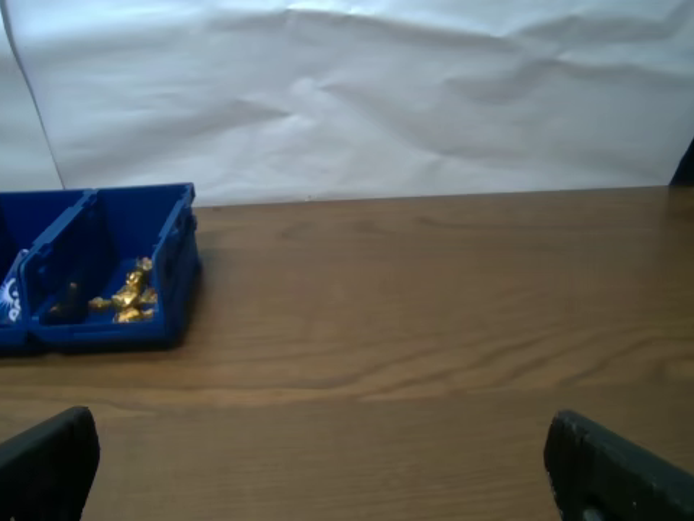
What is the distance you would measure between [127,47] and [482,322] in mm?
450

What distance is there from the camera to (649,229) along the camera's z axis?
54.9 centimetres

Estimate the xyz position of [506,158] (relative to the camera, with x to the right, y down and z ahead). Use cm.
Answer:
(19.9, -12.7, 60.2)

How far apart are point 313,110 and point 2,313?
1.198 ft

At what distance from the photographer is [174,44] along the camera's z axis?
1.611ft

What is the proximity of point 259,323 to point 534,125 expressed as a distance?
0.41 metres

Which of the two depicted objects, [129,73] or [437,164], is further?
[437,164]

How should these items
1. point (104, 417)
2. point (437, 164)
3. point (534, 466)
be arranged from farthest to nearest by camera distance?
1. point (437, 164)
2. point (104, 417)
3. point (534, 466)

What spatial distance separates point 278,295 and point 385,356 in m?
0.12

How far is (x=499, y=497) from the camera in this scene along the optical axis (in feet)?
0.87

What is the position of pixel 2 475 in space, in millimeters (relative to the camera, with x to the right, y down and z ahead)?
(-51, 32, 67)

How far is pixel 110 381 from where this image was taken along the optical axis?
0.34 m

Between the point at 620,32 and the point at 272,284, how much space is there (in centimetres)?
47.4

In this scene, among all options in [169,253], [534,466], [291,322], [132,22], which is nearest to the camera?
[534,466]

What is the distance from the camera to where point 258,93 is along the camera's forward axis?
20.70 inches

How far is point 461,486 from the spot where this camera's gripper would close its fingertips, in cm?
20.7

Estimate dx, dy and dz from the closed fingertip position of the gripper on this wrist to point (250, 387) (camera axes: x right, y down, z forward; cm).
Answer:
(-6.5, 5.9, 23.5)

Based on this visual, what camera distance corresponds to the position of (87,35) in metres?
0.48

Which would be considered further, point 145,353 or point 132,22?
point 132,22

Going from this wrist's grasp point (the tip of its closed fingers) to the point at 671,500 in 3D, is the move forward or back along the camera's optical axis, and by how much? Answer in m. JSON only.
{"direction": "back", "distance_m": 0.032}

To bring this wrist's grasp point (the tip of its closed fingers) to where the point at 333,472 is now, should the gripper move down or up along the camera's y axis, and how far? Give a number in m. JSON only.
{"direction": "down", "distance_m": 0.093}

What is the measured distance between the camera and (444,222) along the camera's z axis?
56.3 centimetres

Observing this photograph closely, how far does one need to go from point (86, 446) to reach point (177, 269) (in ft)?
1.00

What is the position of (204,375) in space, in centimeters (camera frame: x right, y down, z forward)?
(-10.6, 8.5, 34.4)

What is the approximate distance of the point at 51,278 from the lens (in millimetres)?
350

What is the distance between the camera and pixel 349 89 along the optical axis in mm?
534

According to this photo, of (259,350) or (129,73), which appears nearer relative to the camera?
(259,350)
